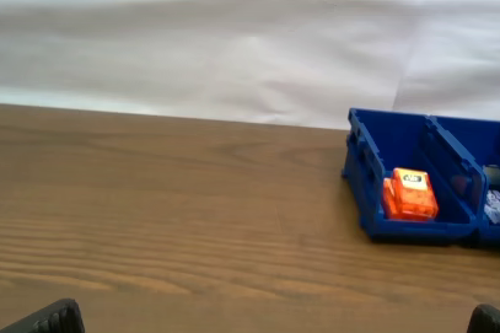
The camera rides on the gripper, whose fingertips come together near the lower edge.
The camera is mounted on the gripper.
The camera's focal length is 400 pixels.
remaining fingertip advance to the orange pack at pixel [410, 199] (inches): 11
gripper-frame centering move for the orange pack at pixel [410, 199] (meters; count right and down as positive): [0.12, 0.12]
